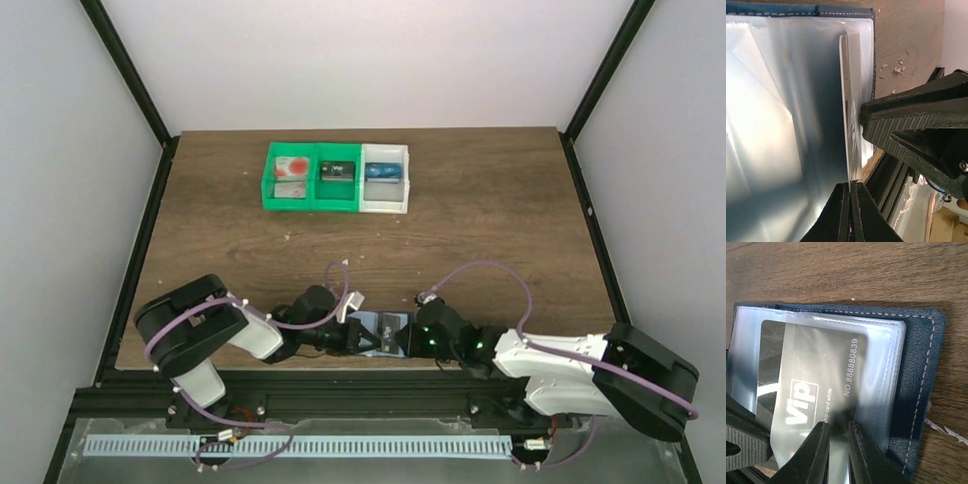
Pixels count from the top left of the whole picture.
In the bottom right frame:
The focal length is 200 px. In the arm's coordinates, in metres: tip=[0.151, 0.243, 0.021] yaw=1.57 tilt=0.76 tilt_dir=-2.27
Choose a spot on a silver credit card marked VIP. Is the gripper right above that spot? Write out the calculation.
Silver credit card marked VIP: pixel (816, 378)
Going straight down, the gripper lands at: (839, 433)
Offset right in the image ~ -0.012 m
Offset up in the image ~ 0.027 m
Image right, in the arm's axes = (cos(yaw), sin(yaw)) = (cos(1.57), sin(1.57)) = (0.001, 1.000)
Image up, in the arm's axes = (-sin(yaw), cos(yaw)) = (-1.000, 0.001)
Move = offset right * image right + offset up * image up = -0.012 * (0.001, 1.000) + 0.027 * (-1.000, 0.001) = (-0.027, -0.012) m
Target = tip + move = (0.151, 0.243) + (-0.027, -0.012) = (0.124, 0.231) m
Length of the move = sqrt((-0.027)**2 + (-0.012)**2) = 0.030 m
Lined up (within 0.02 m)? 0.030 >= 0.02, so no
